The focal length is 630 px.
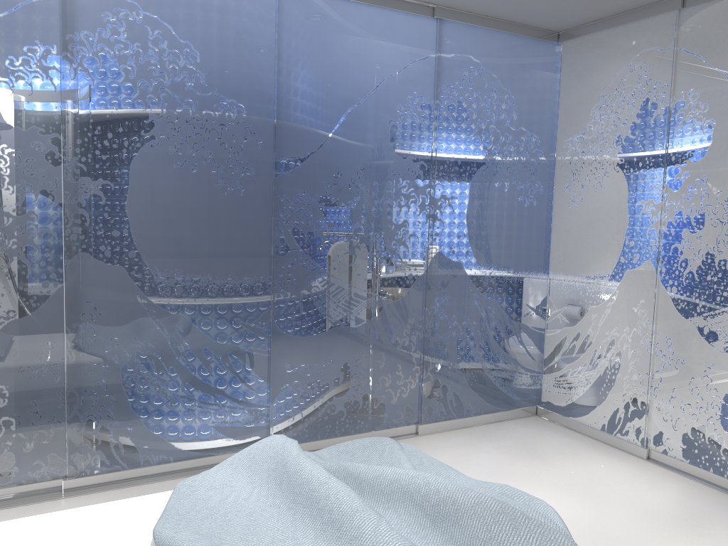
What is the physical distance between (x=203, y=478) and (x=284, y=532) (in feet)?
1.66

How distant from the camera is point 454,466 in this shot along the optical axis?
12.1 feet

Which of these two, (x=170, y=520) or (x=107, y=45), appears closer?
(x=170, y=520)

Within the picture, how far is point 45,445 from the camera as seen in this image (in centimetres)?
314

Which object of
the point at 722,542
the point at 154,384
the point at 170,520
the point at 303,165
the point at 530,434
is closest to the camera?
the point at 170,520

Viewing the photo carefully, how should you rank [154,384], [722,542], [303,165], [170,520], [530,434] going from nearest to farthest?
1. [170,520]
2. [722,542]
3. [154,384]
4. [303,165]
5. [530,434]

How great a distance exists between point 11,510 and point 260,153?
2.16 m

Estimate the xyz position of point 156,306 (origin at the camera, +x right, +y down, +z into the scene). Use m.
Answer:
(-1.09, 0.17, 3.31)

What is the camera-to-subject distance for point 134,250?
127 inches

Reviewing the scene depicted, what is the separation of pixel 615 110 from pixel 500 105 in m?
0.72

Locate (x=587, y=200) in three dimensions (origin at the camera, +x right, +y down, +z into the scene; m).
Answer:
(1.50, -0.49, 4.22)

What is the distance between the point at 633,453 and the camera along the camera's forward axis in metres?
3.94

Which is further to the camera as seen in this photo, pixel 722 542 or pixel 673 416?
pixel 673 416

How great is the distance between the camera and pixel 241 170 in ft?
11.3

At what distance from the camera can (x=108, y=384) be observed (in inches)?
127

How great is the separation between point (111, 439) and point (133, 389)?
27cm

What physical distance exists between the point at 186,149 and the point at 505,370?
8.64 ft

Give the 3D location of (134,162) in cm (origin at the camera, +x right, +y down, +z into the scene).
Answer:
(-116, -56, 319)

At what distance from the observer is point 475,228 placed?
422cm

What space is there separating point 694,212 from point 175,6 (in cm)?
304

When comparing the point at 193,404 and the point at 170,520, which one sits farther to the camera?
the point at 193,404

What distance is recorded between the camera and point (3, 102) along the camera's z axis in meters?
2.91

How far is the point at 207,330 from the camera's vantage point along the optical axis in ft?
11.3
